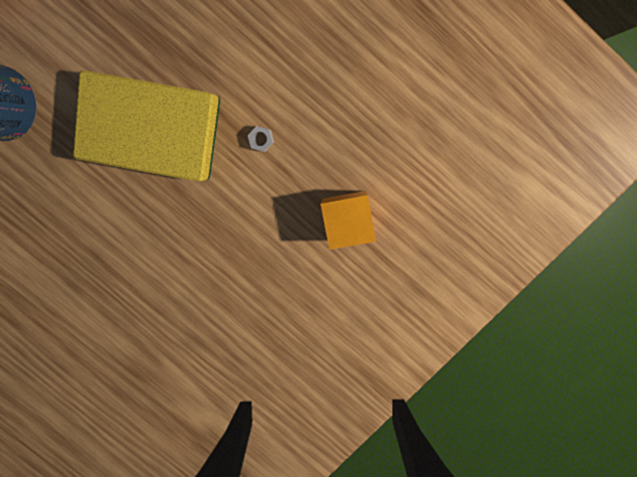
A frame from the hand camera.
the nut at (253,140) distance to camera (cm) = 43.1
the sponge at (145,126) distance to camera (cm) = 41.9
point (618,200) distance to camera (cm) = 103.1
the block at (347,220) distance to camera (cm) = 40.9
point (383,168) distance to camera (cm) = 43.8
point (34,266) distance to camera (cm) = 47.6
